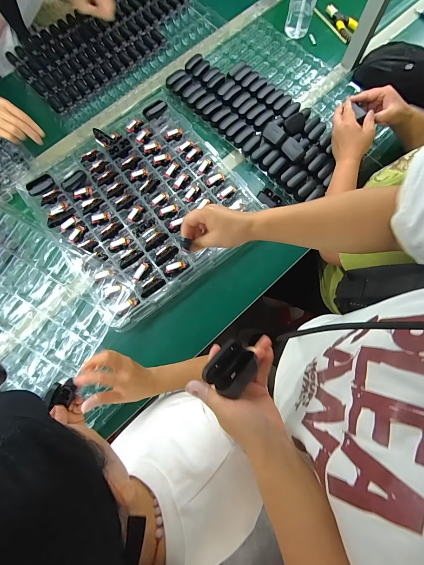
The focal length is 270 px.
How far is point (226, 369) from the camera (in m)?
0.310
